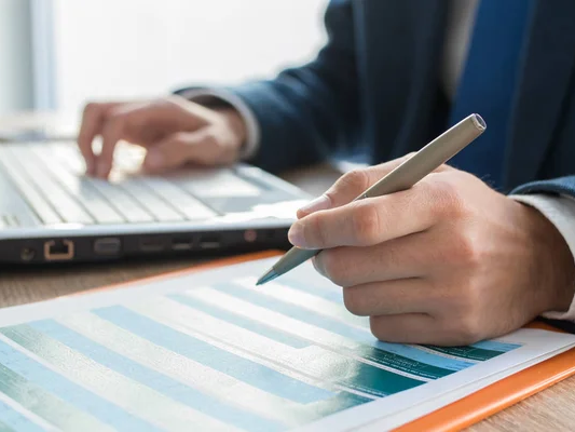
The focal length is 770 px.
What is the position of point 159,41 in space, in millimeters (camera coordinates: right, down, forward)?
(-467, -634, 2805)

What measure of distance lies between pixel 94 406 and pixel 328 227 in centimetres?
16

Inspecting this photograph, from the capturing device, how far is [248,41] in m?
2.69

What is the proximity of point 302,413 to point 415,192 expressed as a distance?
0.51ft

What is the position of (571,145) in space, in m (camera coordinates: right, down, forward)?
(0.32, -0.08, 0.86)

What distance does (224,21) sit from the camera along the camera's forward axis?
2.71 meters

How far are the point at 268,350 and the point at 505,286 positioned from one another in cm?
17

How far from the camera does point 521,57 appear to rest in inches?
34.2

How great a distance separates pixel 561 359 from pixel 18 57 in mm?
2599

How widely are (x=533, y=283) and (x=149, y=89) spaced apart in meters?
2.49

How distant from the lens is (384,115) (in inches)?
48.1

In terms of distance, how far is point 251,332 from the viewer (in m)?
0.50

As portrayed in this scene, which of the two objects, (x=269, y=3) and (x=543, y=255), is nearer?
(x=543, y=255)

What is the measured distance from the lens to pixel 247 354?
1.52 ft

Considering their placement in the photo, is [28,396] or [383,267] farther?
[383,267]

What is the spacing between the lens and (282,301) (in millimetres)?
555

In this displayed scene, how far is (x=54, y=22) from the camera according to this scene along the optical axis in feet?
8.99

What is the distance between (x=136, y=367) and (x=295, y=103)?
2.56 feet

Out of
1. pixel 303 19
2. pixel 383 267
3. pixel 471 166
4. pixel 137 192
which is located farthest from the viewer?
pixel 303 19

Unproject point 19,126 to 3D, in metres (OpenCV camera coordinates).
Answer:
(-0.45, -0.15, 1.30)

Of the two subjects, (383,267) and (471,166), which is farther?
(471,166)

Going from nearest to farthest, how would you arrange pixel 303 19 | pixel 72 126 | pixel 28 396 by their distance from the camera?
1. pixel 28 396
2. pixel 72 126
3. pixel 303 19

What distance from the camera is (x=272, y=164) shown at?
3.57ft
